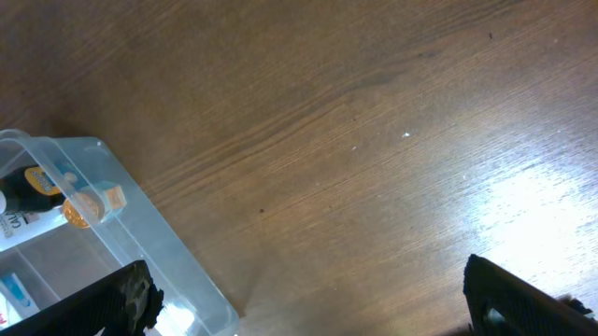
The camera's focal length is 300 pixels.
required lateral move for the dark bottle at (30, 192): left
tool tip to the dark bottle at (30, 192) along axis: 19.3 centimeters
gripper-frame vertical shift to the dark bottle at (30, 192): 7.9 centimeters down
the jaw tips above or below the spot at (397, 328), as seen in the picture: above
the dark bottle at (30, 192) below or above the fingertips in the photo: above
